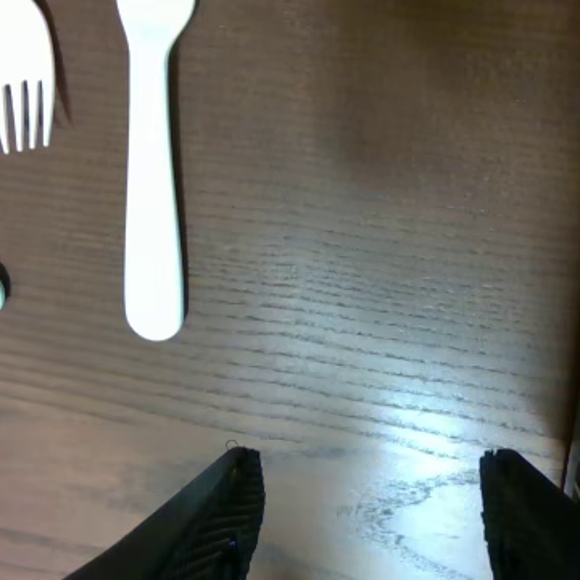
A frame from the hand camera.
width across the long handle at column 155, row 308: 17 millimetres
the long handle at column 155, row 308 major axis length: 103 millimetres
